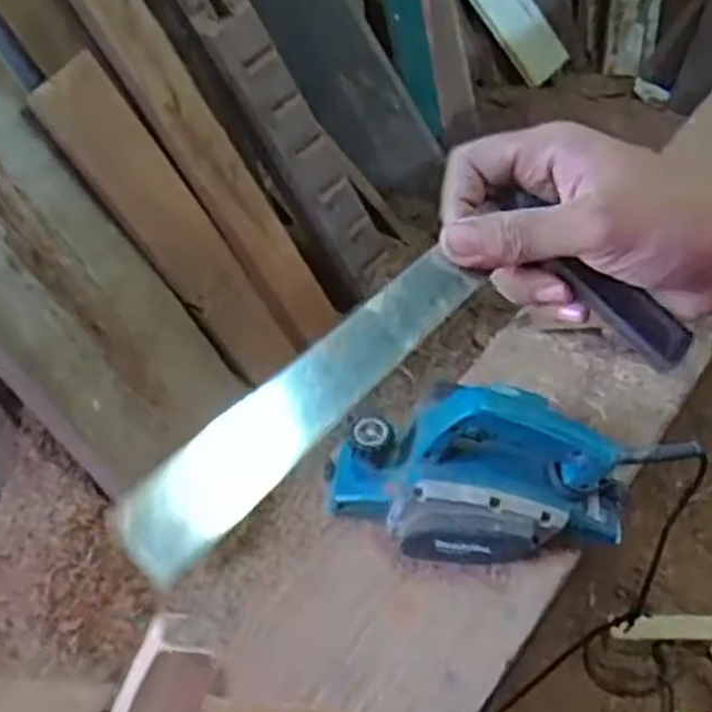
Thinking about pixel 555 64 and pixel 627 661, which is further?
pixel 555 64

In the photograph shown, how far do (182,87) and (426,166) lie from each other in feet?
1.97

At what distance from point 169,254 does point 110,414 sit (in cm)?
26.4

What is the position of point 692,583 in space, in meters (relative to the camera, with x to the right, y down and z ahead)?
(0.567, 0.382, 1.469)

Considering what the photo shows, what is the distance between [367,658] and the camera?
0.74 m

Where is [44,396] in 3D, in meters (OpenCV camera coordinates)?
(-0.386, 0.049, 1.074)

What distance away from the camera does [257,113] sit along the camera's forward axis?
1300 millimetres

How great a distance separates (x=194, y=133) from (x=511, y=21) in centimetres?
126.7

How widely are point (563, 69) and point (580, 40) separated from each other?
29.2 centimetres

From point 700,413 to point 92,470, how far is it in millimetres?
1138

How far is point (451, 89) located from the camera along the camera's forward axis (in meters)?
1.71

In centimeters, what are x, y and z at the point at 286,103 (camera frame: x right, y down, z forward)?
(-10.9, -39.7, 133.1)

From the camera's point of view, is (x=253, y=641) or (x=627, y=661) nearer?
(x=253, y=641)

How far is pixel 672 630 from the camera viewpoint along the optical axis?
1368 mm

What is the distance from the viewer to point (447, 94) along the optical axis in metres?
1.69

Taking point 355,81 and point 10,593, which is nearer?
point 10,593

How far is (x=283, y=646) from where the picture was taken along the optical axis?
0.74 meters

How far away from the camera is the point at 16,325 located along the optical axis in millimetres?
1047

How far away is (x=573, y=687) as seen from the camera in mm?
1347

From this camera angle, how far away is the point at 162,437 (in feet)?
3.80

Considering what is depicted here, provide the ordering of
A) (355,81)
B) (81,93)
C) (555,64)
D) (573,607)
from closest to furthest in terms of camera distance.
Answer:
(81,93) → (573,607) → (355,81) → (555,64)

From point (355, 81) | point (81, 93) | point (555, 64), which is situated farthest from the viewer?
point (555, 64)

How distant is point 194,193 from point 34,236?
0.875 feet
